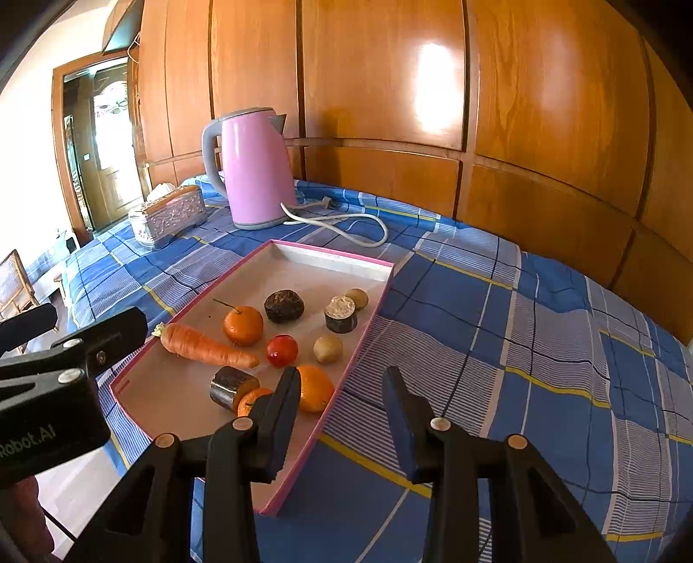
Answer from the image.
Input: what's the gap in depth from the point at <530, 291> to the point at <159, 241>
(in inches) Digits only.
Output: 5.6
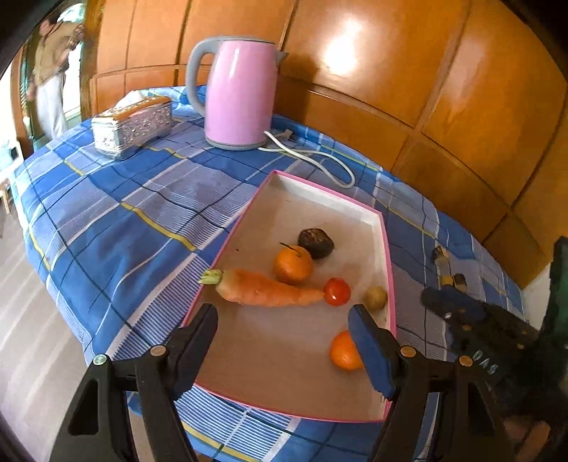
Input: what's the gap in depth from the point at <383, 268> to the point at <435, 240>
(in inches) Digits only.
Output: 5.2
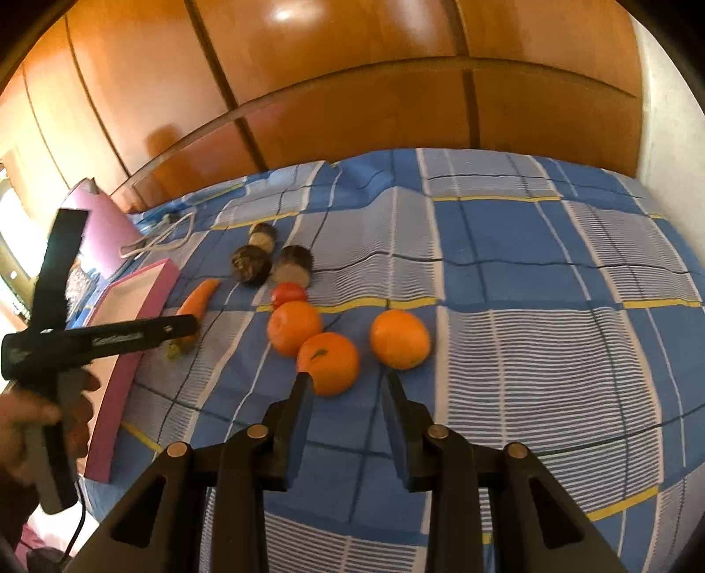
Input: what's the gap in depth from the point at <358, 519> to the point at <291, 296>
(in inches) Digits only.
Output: 4.1
